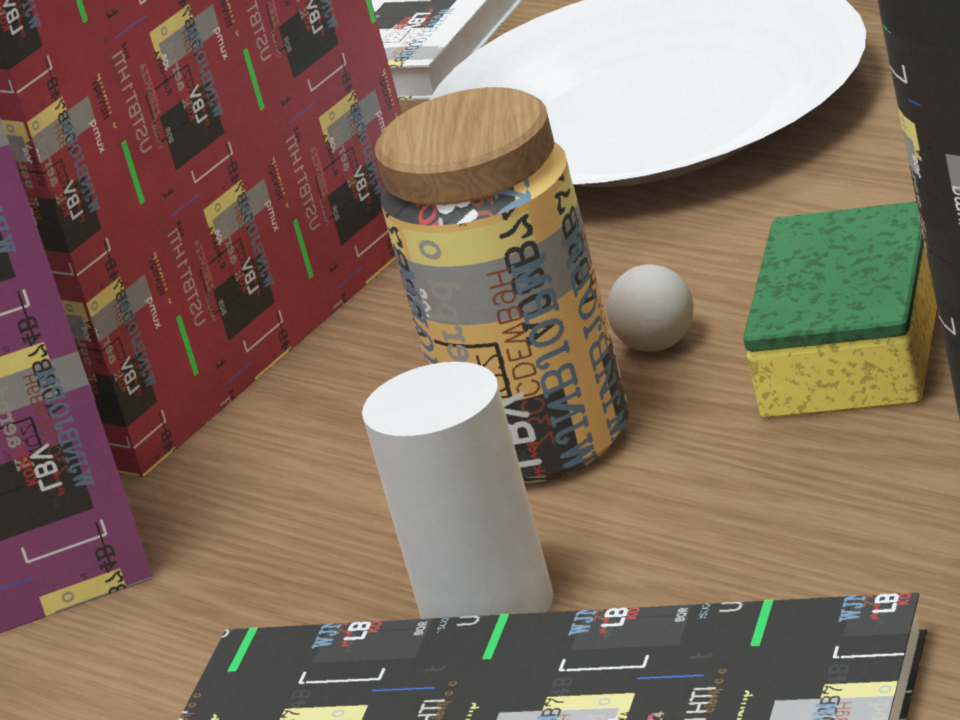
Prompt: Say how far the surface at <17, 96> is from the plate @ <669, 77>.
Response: 350 millimeters

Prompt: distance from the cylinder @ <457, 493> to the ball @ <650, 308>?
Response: 173 millimeters

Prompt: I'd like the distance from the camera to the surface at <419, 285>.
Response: 1164 millimeters

